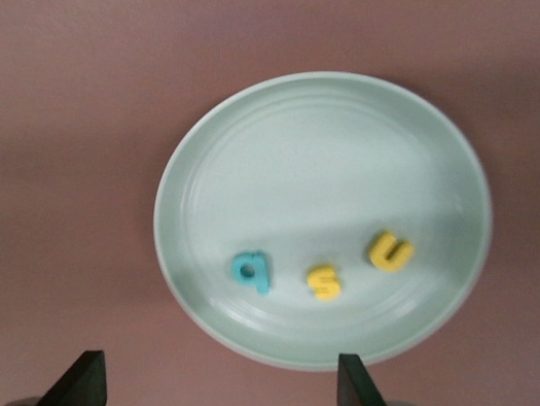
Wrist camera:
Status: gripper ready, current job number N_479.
Q: What is the distance between the camera and pixel 76,83? A rough figure will do.
A: 24 cm or so.
Q: How much further from the lens than pixel 511,233 is pixel 139,345? A rough figure will do.
A: Estimated 6 cm.
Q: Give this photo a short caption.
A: Toy letters on a pale plate
Q: Identify whichever of pixel 302,297 and pixel 539,103 lies farther from the camera.
A: That would be pixel 302,297.
Q: Distance of the green plate at 321,154 from the lens? A rough figure will do.
A: The depth is 24 cm.
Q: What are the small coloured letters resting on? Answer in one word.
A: Plate
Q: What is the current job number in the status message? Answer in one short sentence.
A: The current job number is N_479.
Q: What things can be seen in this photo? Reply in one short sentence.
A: There is a pale plate holding one blue letter and two yellow letters, with dark gripper fingers at the bottom edge.
